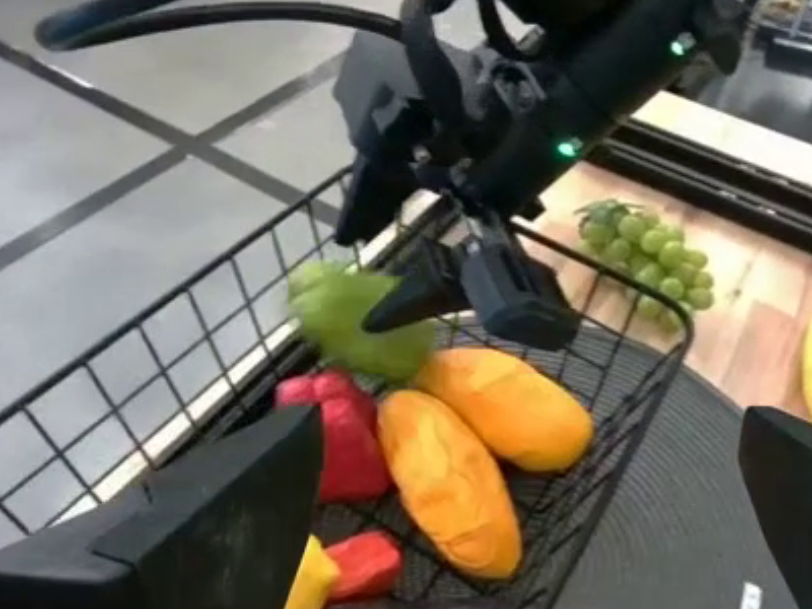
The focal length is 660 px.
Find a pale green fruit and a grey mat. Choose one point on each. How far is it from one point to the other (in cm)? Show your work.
Pale green fruit: pixel (348, 315), depth ≈ 36.4 cm
Grey mat: pixel (725, 540), depth ≈ 38.7 cm
Difference in the image plane ≈ 25.5 cm
Depth difference = 38.7 - 36.4 = 2.3 cm
Total distance = sqrt(difference in the image plane^2 + depth difference^2) = sqrt(25.5^2 + 2.3^2) = 25.6 cm
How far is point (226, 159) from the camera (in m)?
1.973
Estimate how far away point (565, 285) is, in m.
0.519
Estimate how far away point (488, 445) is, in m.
0.381
